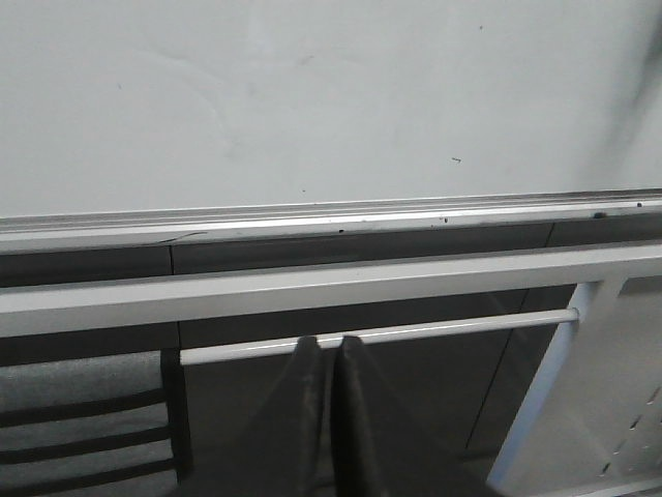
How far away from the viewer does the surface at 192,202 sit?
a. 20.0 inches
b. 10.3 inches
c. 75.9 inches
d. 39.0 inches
b
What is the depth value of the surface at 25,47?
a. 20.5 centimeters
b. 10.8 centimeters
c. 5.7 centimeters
a
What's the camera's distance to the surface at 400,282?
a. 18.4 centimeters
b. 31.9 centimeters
b
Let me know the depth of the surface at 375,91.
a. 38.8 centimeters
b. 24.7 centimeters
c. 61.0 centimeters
b
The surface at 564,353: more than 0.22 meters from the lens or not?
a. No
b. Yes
b
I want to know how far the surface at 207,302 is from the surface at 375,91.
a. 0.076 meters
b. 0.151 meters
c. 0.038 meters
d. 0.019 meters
b
